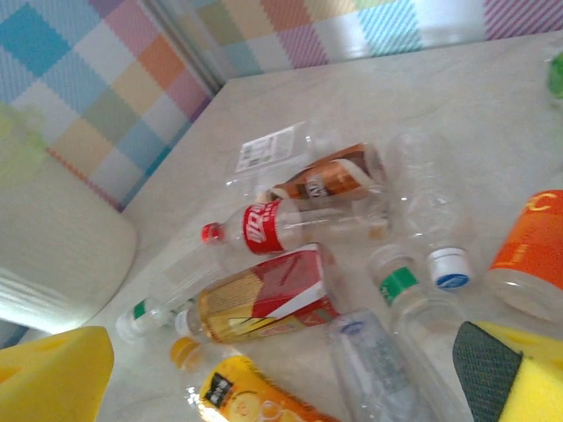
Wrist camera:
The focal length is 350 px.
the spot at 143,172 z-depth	31 in.
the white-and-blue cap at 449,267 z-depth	11 in.
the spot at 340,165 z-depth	15 in.
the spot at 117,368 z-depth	17 in.
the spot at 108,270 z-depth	21 in.
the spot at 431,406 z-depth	9 in.
